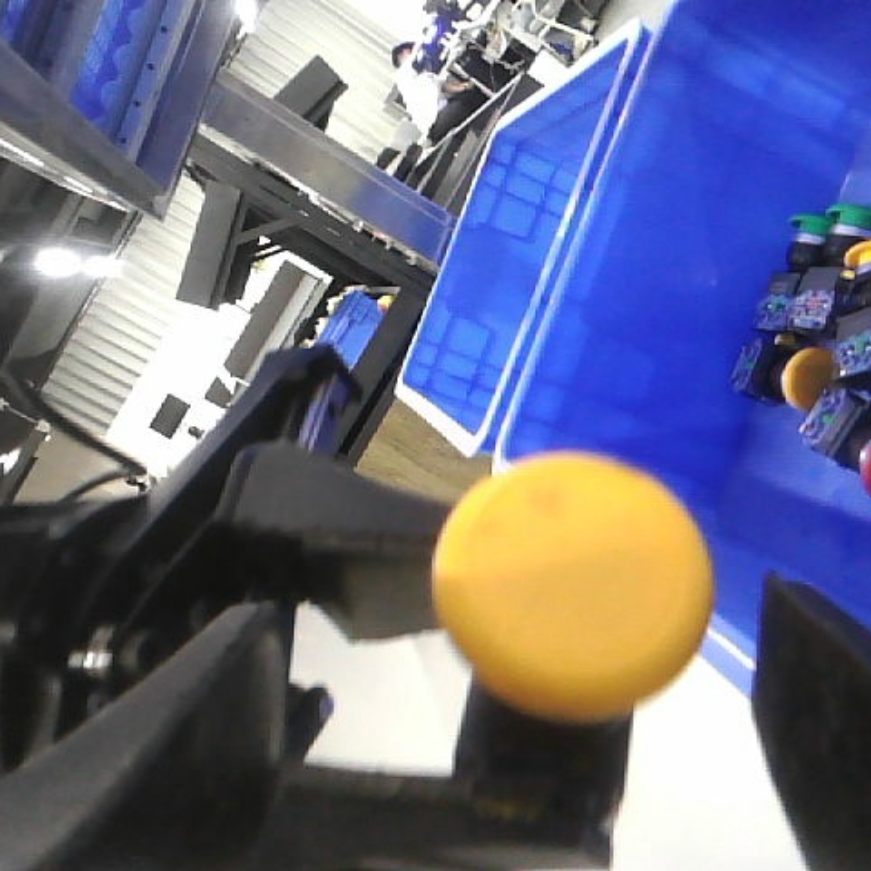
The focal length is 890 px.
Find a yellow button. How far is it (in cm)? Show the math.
Location: (572, 567)
Endpoints: (500, 475), (651, 693)
Apparent size = sqrt((651 - 500)^2 + (693 - 475)^2) = 265 px
Physical size: about 3.6 cm
Depth = focal length * physical size / apparent size = 890 * 3.6 / 265 = 12.1 cm
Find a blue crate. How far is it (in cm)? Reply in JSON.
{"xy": [545, 155], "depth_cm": 93.9}
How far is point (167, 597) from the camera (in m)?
0.158
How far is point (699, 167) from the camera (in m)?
0.571
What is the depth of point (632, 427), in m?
0.587
